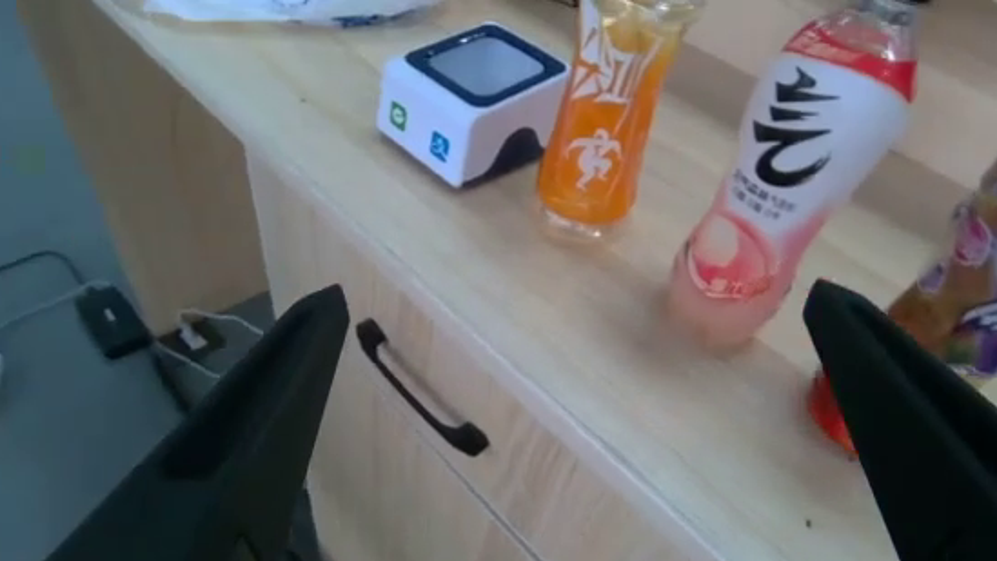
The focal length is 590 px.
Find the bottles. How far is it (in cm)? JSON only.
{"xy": [776, 184], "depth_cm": 26.9}
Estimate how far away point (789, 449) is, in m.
0.319
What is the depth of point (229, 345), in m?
1.391
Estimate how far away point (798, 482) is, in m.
0.308
